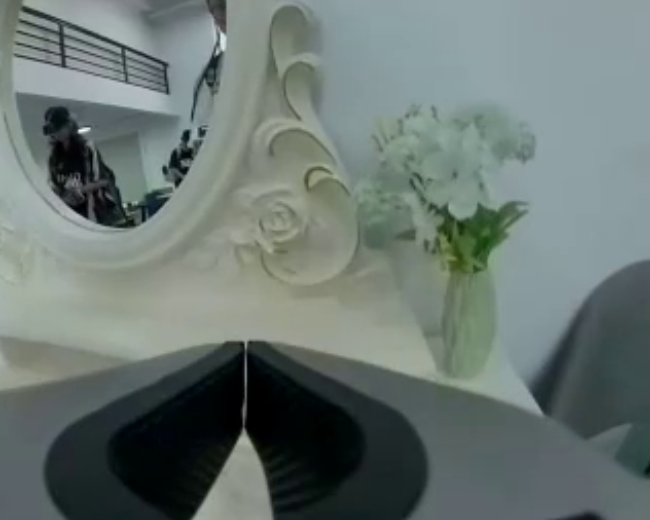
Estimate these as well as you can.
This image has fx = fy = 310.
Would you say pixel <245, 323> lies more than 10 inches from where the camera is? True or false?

true

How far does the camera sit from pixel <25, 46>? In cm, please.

about 28 centimeters

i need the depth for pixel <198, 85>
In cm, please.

about 32 centimeters

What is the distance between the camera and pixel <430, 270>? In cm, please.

about 35 centimeters

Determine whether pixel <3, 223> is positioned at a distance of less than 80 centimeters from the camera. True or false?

true

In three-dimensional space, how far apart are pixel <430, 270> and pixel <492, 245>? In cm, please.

about 8 centimeters

